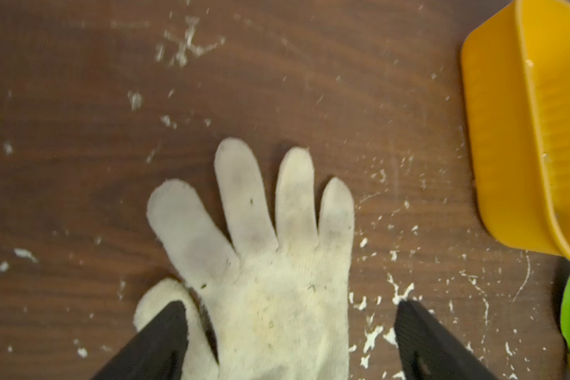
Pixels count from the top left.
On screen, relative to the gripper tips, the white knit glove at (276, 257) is higher.
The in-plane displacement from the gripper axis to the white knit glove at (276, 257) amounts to 8 mm to the left and 44 mm down.
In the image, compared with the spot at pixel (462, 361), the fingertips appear higher.
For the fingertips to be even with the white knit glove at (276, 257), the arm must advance 69 mm.
